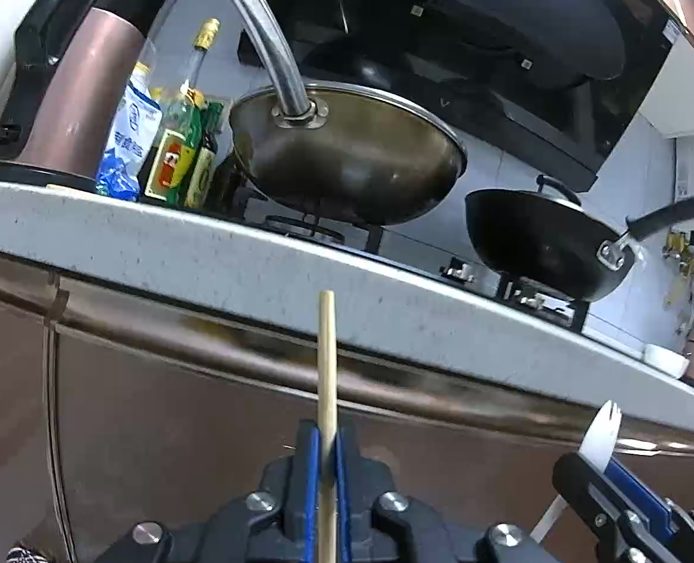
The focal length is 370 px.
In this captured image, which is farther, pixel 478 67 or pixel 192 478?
pixel 478 67

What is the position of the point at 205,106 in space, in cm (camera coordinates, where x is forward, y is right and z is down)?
(63.7, -27.2, -35.9)

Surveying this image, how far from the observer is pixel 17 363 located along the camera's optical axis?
17.4 centimetres

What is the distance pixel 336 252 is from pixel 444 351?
84mm

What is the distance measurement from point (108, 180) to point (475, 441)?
1.500 ft

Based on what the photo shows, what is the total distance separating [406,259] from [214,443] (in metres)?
0.67

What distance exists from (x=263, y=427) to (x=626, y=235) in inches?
19.88

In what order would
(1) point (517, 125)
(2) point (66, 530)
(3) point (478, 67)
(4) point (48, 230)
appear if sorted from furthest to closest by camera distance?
(1) point (517, 125)
(3) point (478, 67)
(2) point (66, 530)
(4) point (48, 230)

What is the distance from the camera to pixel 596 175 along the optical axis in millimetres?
766

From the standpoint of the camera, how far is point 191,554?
0.06 meters

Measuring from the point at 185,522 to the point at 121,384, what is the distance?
0.372 ft

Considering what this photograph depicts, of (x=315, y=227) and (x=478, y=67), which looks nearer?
(x=315, y=227)

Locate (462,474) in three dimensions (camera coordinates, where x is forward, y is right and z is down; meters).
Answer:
(0.226, 0.085, 0.134)

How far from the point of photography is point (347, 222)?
19.98 inches

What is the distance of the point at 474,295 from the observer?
22.2 cm

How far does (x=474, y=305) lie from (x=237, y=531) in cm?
17.9

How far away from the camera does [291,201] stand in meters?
0.48

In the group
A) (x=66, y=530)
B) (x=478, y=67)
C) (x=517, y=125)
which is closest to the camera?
(x=66, y=530)

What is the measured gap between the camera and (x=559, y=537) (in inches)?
10.10

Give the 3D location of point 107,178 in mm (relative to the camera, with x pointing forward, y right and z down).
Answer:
(355, -277, -132)

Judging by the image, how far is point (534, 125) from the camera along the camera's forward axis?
2.383 feet

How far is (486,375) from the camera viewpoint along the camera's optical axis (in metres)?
0.21
